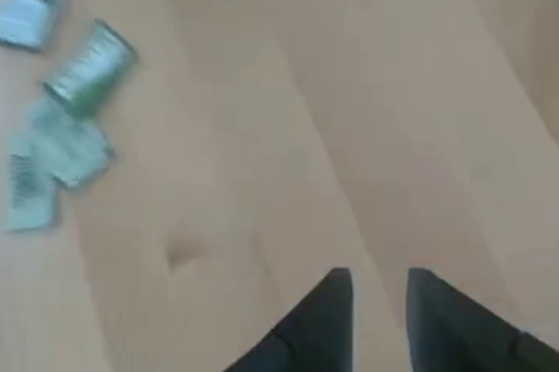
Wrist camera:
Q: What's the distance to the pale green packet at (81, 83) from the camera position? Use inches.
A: Roughly 10.9 inches.
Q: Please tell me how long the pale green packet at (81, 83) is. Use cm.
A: Roughly 5.0 centimetres.
